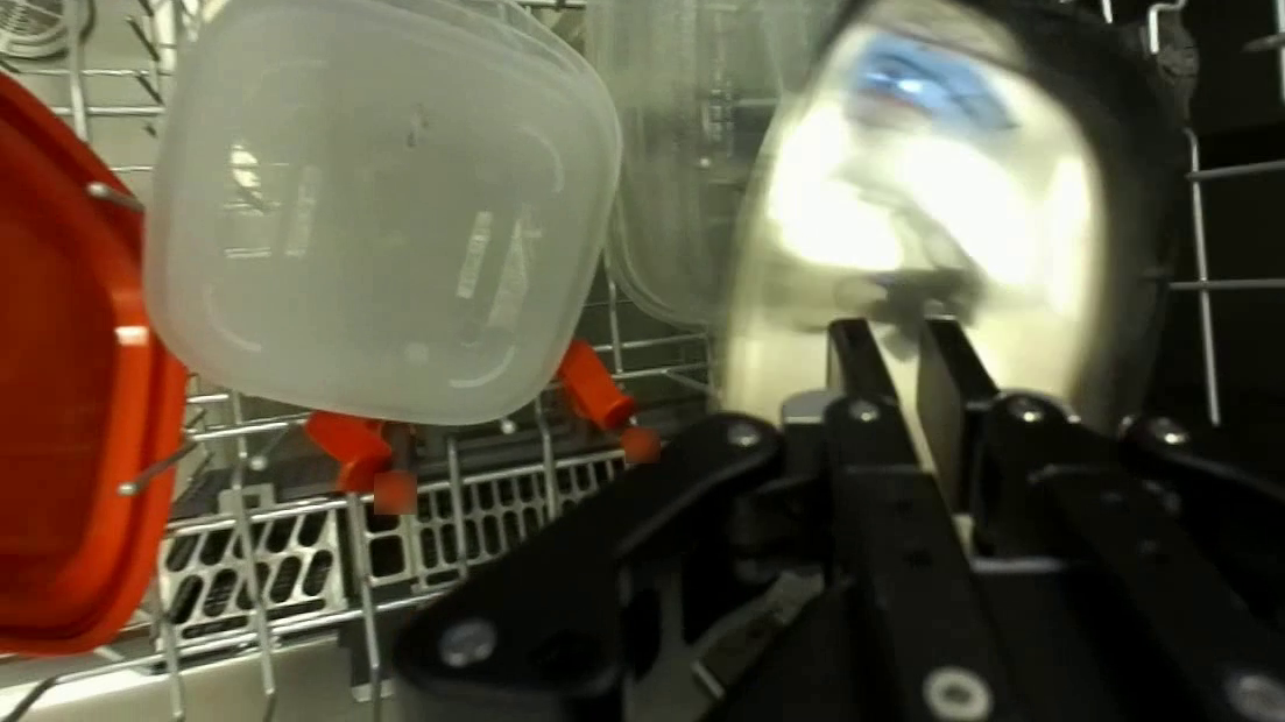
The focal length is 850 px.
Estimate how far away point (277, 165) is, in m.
0.268
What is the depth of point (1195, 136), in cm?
43.8
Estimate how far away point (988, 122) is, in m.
0.198
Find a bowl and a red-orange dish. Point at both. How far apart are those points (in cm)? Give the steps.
Bowl: pixel (933, 186), depth ≈ 19.8 cm
Red-orange dish: pixel (57, 384), depth ≈ 29.4 cm
Offset in the image plane ≈ 28.6 cm
Depth offset = 29.4 - 19.8 = 9.6 cm
Total distance = √(offset in the image plane² + depth offset²) = √(28.6² + 9.6²) = 30.2 cm
